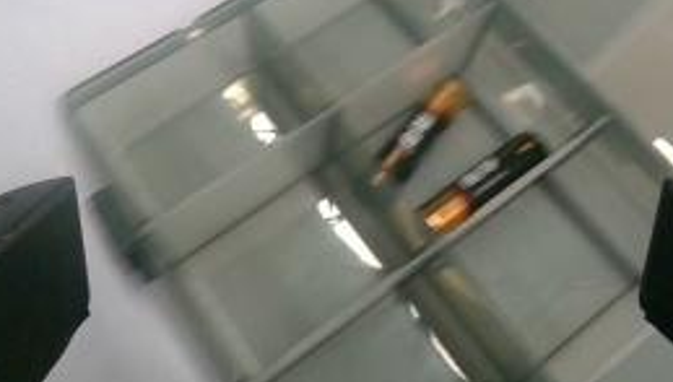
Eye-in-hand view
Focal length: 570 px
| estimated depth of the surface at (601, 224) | 19.8 cm |
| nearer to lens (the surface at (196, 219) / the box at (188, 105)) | The surface at (196, 219) |
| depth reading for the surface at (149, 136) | 19.9 cm |
